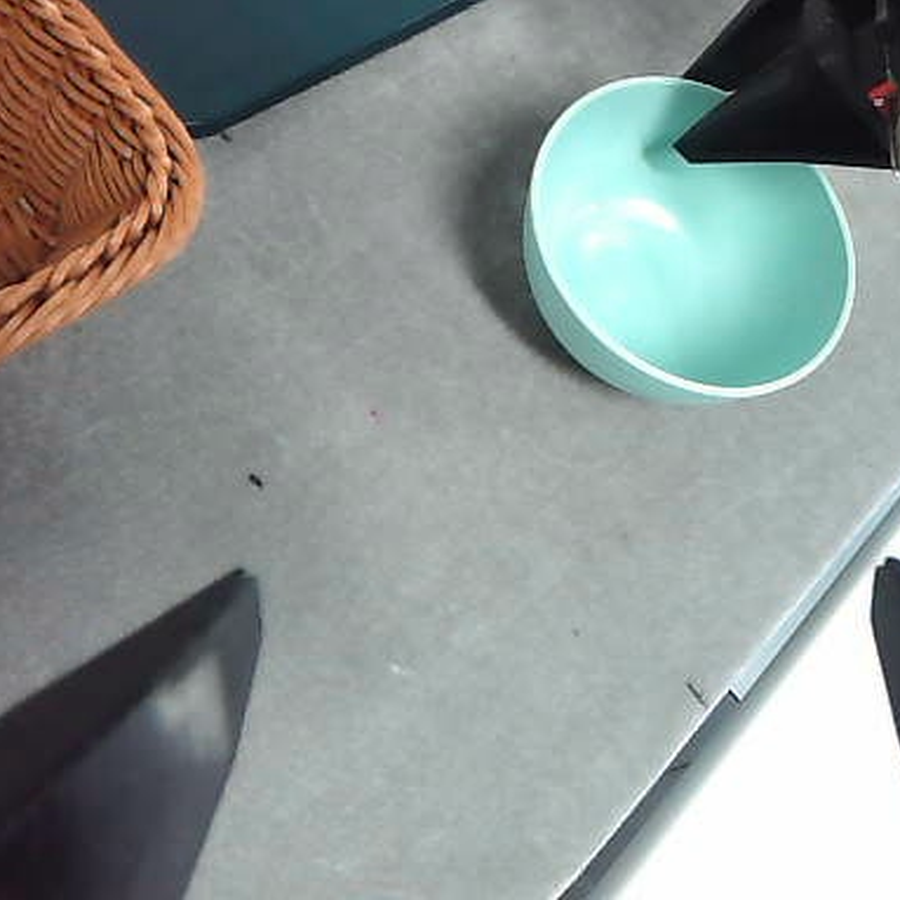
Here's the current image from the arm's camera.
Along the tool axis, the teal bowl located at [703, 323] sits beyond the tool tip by 272 mm.
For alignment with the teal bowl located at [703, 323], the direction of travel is right.
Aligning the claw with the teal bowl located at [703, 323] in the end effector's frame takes 49 mm right and 64 mm down.
